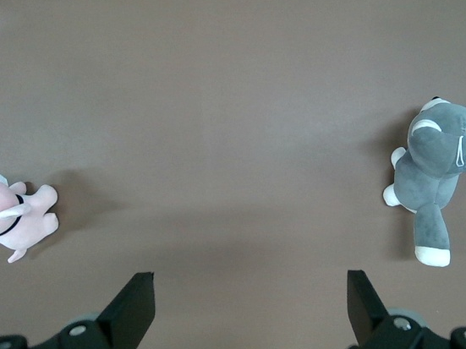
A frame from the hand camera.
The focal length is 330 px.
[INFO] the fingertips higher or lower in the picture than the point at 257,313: higher
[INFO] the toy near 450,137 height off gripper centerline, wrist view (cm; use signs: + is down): -5
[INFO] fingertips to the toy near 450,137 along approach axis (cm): 32
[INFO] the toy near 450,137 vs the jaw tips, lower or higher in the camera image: higher
